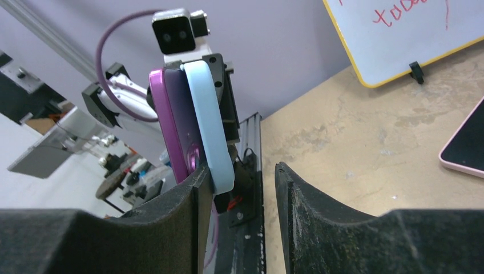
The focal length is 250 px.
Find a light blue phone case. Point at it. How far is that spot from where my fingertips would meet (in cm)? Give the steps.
Where the fingertips would meet: at (243, 166), depth ~ 15.0 cm
Light blue phone case: at (197, 71), depth ~ 12.4 cm
Forward = object depth - fingertip depth = 12.4 - 15.0 = -2.6 cm
Right of the fingertips ~ -2.3 cm
Down from the fingertips ~ -5.0 cm
Straight-line distance = sqrt(forward**2 + right**2 + down**2) = sqrt((-2.6)**2 + (-2.3)**2 + (-5.0)**2) = 6.1 cm
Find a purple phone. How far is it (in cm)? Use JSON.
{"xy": [168, 82], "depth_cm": 12.7}
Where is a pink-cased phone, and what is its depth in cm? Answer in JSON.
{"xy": [451, 165], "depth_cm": 31.7}
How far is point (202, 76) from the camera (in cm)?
12.4
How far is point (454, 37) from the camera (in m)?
0.418
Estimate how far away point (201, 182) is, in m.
0.109
